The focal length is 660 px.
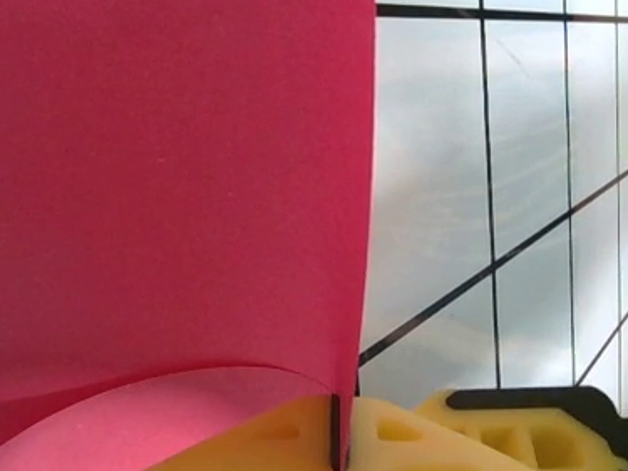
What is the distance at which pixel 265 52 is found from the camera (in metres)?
0.147

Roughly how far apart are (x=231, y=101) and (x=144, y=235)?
35mm

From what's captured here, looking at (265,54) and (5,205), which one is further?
(265,54)

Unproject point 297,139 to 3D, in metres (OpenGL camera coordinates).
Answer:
(-0.004, 0.023, -0.161)

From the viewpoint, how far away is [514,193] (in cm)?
28.4

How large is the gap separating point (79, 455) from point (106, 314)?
0.025 metres

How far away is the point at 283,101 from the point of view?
155 mm

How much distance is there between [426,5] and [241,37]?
0.095m

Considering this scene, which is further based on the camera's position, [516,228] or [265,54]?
[516,228]

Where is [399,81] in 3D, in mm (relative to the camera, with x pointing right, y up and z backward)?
(27, 48, -203)

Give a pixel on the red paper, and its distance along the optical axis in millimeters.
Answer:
[82, 86], 114 millimeters

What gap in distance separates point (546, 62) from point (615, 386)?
24.8cm

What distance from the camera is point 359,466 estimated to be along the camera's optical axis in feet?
0.239

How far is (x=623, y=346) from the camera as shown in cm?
45.6

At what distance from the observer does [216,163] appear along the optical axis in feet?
0.461

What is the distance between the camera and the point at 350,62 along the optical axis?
0.580 ft

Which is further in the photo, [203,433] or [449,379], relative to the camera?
[449,379]

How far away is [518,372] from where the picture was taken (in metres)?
0.301
